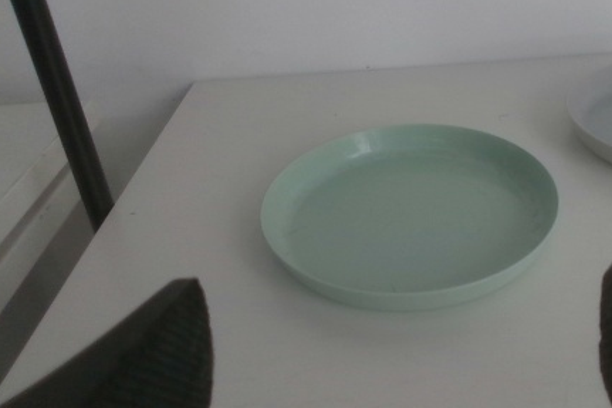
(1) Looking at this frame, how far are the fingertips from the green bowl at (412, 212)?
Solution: 31.7 cm
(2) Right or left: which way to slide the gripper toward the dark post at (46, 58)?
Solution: left
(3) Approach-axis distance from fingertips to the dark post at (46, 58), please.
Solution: 32.3 cm
